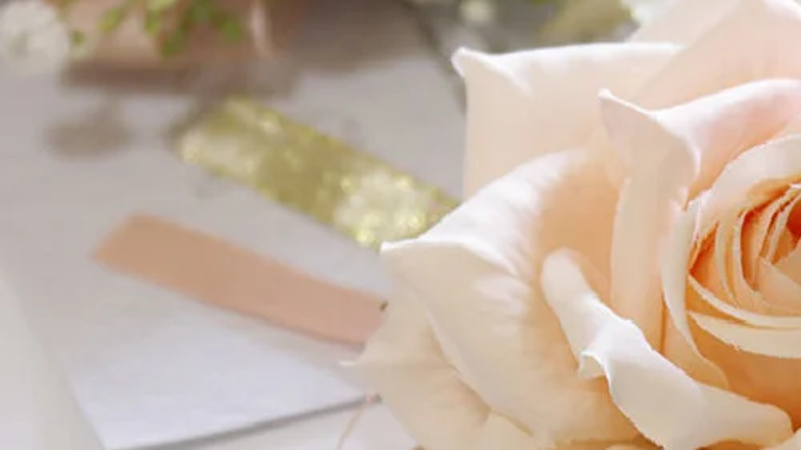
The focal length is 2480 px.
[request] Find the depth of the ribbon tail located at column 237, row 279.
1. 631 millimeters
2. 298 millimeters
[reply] 2
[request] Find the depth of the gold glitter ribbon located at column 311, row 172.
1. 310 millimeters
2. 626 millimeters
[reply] 1
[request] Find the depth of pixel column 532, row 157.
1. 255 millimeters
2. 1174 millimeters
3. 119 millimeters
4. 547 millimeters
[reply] 1
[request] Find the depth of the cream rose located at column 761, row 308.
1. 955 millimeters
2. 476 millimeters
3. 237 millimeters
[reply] 3
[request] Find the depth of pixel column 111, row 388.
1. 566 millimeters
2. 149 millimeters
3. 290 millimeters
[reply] 3
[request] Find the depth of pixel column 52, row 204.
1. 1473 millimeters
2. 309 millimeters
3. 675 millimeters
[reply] 2
